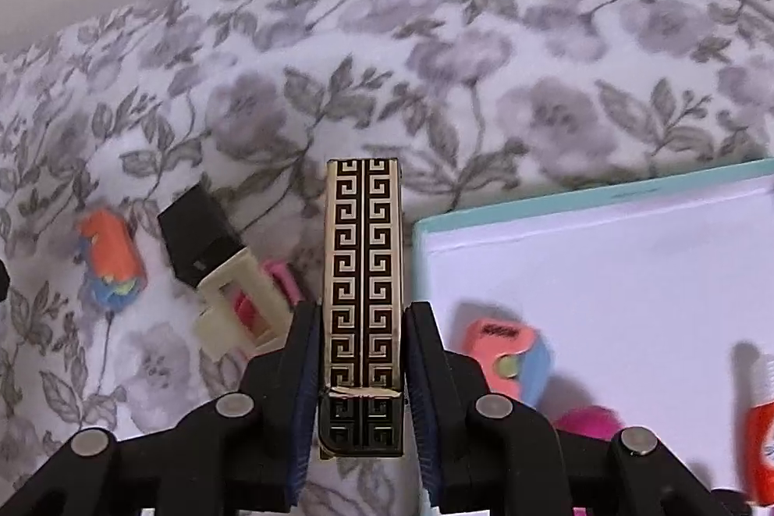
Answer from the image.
Give me the width of the black-and-gold key-patterned box, please. 2.0 centimetres
How far into the scene is the black-and-gold key-patterned box, counting from the camera? 11.5 centimetres
